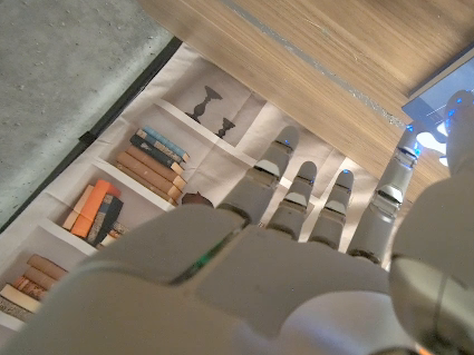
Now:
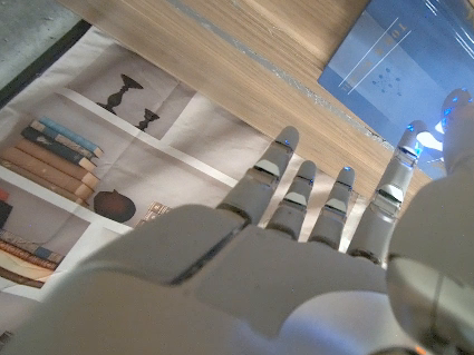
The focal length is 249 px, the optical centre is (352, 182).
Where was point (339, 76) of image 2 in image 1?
[430, 106]
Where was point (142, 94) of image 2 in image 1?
[221, 103]
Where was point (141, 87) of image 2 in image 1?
[220, 97]
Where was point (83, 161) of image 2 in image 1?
[174, 165]
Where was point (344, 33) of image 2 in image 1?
[442, 65]
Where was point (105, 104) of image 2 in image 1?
[191, 113]
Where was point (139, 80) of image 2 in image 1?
[219, 91]
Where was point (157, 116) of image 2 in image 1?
[233, 124]
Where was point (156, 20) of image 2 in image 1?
[241, 41]
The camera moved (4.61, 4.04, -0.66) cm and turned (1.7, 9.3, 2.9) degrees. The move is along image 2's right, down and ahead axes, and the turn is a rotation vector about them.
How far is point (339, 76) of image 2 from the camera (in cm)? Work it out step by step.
Match in image 1: (430, 106)
Lens distortion: small, but non-square pixels can throw off triangulation
Depth: about 26.6 cm
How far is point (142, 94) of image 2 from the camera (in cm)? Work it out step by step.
Match in image 1: (221, 103)
Lens distortion: small, but non-square pixels can throw off triangulation
Depth: about 52.6 cm
